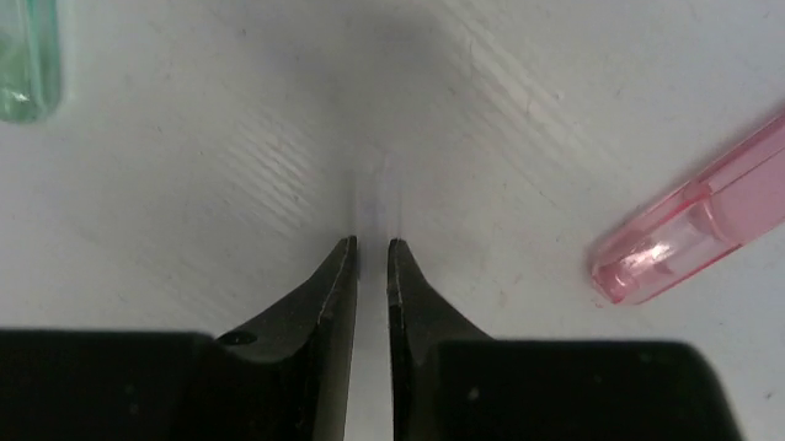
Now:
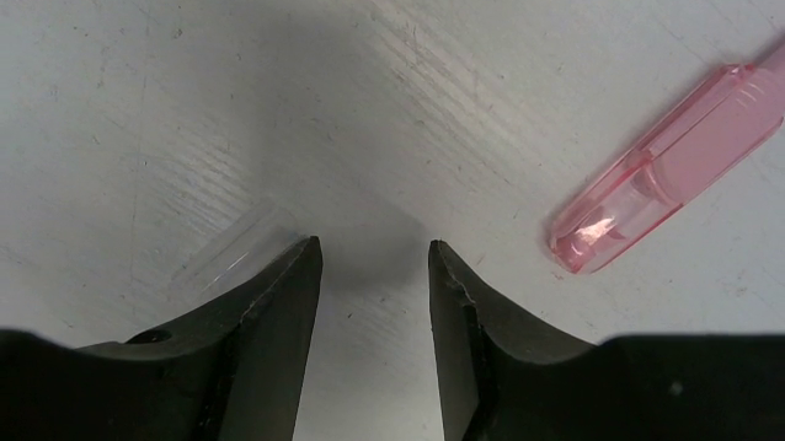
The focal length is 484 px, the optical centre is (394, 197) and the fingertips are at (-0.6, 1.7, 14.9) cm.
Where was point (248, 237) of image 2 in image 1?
[290, 234]
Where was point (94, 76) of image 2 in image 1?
[162, 70]
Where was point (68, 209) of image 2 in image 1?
[129, 191]
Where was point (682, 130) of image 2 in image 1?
[746, 167]
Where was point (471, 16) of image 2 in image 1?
[531, 34]
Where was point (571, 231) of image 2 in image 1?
[615, 260]
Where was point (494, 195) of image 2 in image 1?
[538, 216]
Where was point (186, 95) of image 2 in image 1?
[244, 92]
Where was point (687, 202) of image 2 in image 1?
[746, 242]
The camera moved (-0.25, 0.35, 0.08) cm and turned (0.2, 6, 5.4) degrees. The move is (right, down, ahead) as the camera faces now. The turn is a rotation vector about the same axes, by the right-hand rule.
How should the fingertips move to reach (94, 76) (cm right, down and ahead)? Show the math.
Match in image 1: (162, 70)
Lens distortion: small
With the camera's turn undone = (162, 70) rotated by (-0.2, -6, -5.4) degrees = (85, 90)
Parallax in y = 90 - 76 = 14 px
Pixels from centre = 90 - 197 = -107 px
Depth = (focal length * move down - pixels from centre * move ahead) / parallax = (484 * 0.35 - (-107) * 0.08) / 14 = (169.4 - (-8.56)) / 14 = 177.96 / 14 = 12.7 cm
Right of the camera = (x - centre x) * depth / focal length = (94 - 394) * 12.7 / 484 = -7.9 cm
Down from the camera = (y - centre y) * depth / focal length = (76 - 197) * 12.7 / 484 = -3.2 cm
From the fingertips = (right, down, depth) - fingertips = (-7.9, -3.2, 12.7) - (-0.6, 1.7, 14.9) = (-7.3, -4.9, -2.2) cm
If I closed now, would that point be between the fingertips? no
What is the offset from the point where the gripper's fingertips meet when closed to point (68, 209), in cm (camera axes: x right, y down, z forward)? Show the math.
Match in image 1: (129, 191)
Lens distortion: small
With the camera's turn undone = (129, 191) rotated by (-0.2, -6, -5.4) degrees = (60, 221)
Parallax in y = 221 - 209 = 12 px
Pixels from centre = 221 - 197 = 24 px
Depth = (focal length * move down - pixels from centre * move ahead) / parallax = (484 * 0.35 - 24 * 0.08) / 12 = (169.4 - 1.92) / 12 = 167.48 / 12 = 14.0 cm
Right of the camera = (x - centre x) * depth / focal length = (68 - 394) * 14.0 / 484 = -9.4 cm
Down from the camera = (y - centre y) * depth / focal length = (209 - 197) * 14.0 / 484 = 0.3 cm
From the fingertips = (right, down, depth) - fingertips = (-9.4, 0.3, 14.0) - (-0.6, 1.7, 14.9) = (-8.8, -1.4, -0.9) cm
If I closed now, would that point be between the fingertips? no
